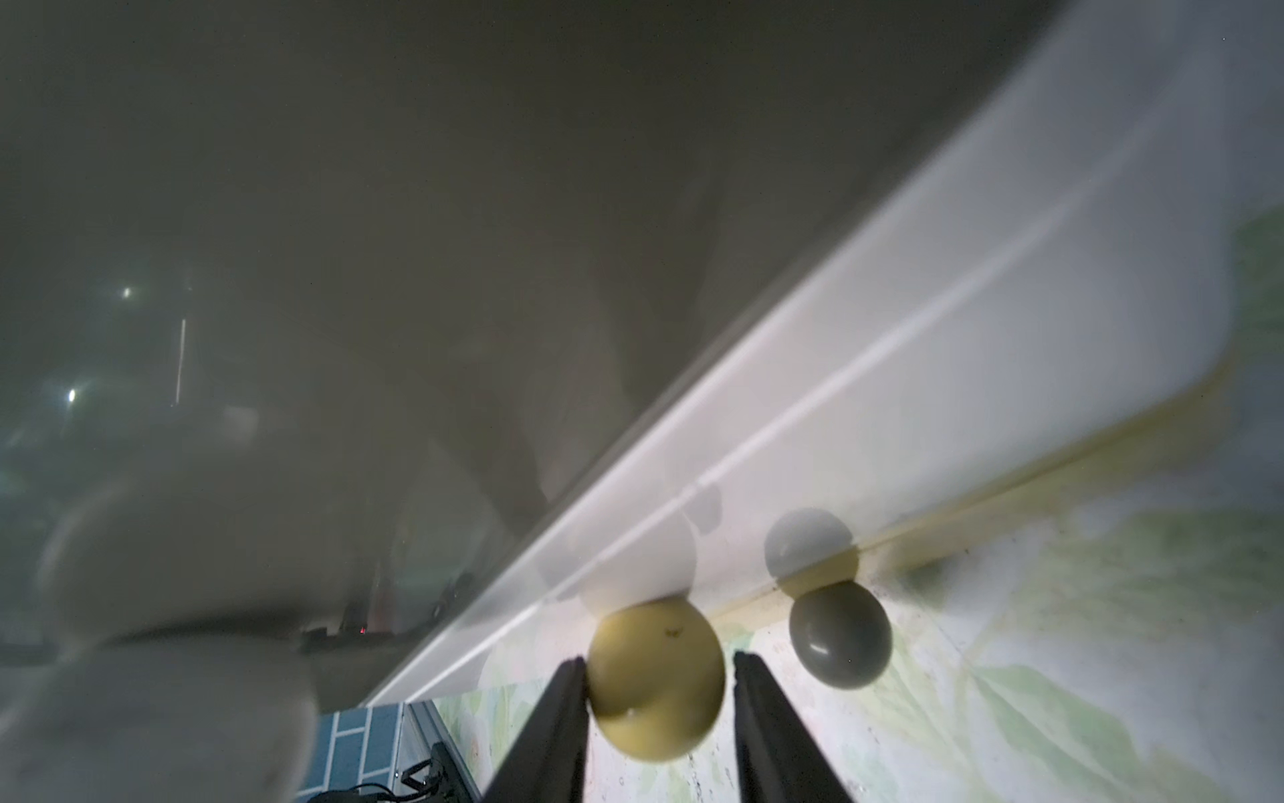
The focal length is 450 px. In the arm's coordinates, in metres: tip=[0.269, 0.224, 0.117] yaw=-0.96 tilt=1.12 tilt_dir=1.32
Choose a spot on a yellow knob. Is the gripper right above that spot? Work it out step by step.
Yellow knob: pixel (657, 678)
Going straight down, the gripper lands at: (814, 646)
Error right in the picture: about 0.011 m (measured parallel to the ground, though from here the point appears left of the landing spot)
Error up in the picture: about 0.002 m
Picture right, in the arm's axes = (cos(yaw), sin(yaw)) = (cos(-0.96), sin(-0.96)) = (0.574, -0.819)
Picture up, in the arm's axes = (-sin(yaw), cos(yaw)) = (0.819, 0.574)
Move = error right * picture right + error up * picture up = 0.011 * (0.574, -0.819) + 0.002 * (0.819, 0.574) = (0.008, -0.008) m
New position = tip + move = (0.269, 0.224) + (0.008, -0.008) = (0.277, 0.216) m
Length of the move = sqrt(0.008^2 + (-0.008)^2) = 0.011 m
Lined up (within 0.02 m)? 0.011 < 0.02, so yes
